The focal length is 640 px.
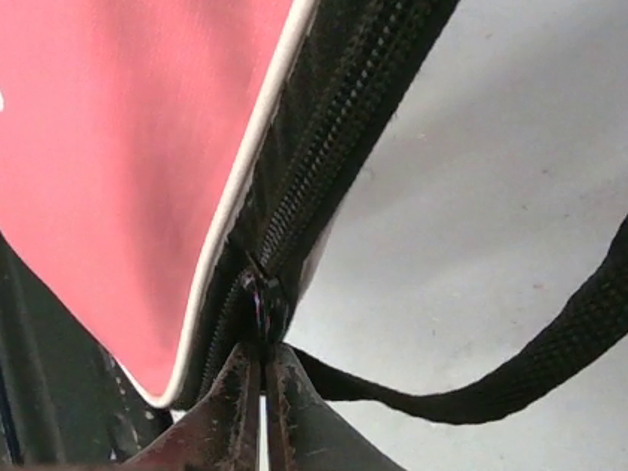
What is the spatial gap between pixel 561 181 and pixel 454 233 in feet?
0.171

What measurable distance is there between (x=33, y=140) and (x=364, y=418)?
169 millimetres

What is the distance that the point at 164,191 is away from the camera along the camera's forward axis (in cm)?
11.9

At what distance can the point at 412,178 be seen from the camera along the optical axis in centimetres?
29.2

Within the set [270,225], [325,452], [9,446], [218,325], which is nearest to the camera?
[325,452]

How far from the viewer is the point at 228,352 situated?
0.134 m

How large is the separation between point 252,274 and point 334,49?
0.049 metres

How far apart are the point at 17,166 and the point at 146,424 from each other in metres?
0.139

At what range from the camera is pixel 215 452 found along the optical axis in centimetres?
8.3

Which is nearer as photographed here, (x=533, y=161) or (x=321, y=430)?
(x=321, y=430)

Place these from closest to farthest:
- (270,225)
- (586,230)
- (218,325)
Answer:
(270,225), (218,325), (586,230)

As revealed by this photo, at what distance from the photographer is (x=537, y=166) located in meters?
0.290

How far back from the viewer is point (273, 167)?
10.4 centimetres

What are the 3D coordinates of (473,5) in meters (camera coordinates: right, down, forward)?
(0.076, -0.111, 0.326)

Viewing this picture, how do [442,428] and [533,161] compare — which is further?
[533,161]

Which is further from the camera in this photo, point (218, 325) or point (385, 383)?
point (385, 383)

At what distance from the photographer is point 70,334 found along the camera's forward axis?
269mm

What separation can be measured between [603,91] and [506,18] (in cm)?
5.8

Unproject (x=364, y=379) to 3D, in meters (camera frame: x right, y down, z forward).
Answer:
(0.020, 0.058, 0.258)

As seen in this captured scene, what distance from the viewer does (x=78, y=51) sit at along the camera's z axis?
0.358ft

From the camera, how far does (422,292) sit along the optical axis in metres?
0.270

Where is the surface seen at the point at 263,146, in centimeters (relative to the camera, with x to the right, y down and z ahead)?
(-0.8, -1.4, 10.1)

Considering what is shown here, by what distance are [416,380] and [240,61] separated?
0.190 m
